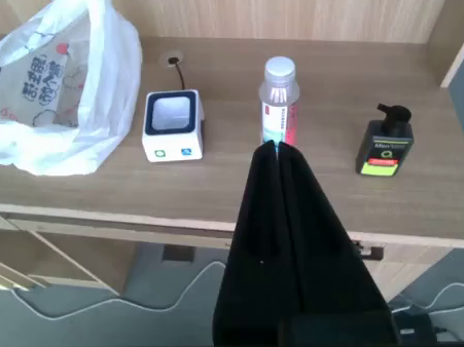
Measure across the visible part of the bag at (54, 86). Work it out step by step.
True size ≈ 27.0 cm
Edges: (11, 32), (109, 153)
Apparent size = √((109 - 11)² + (153 - 32)²) = 156 px
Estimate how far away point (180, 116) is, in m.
0.607
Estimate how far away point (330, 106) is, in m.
0.686
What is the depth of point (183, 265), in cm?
114.5
